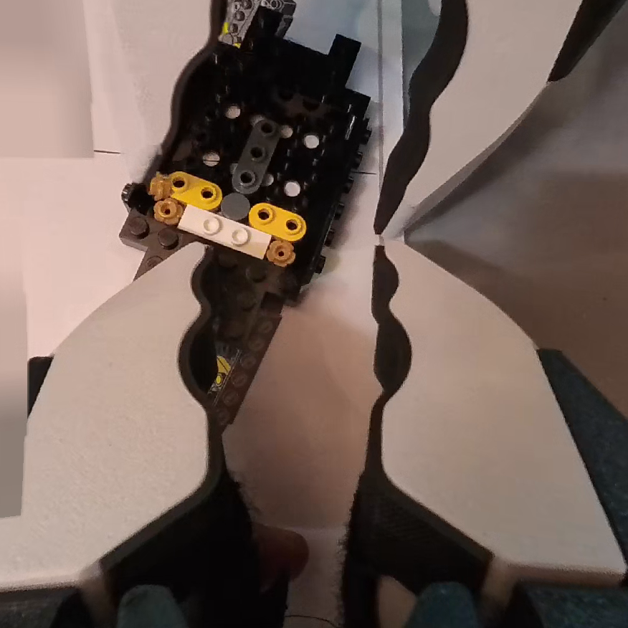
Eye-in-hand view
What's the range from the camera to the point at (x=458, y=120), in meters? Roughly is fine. It's 0.13 meters away.
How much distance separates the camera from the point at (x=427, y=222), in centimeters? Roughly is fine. That's 17 centimeters.
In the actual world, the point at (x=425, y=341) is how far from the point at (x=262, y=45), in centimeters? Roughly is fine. Approximately 11 centimeters.
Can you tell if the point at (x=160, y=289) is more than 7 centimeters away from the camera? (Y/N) Y
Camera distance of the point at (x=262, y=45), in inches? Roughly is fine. It's about 6 inches away.
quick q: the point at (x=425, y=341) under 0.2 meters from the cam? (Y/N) Y
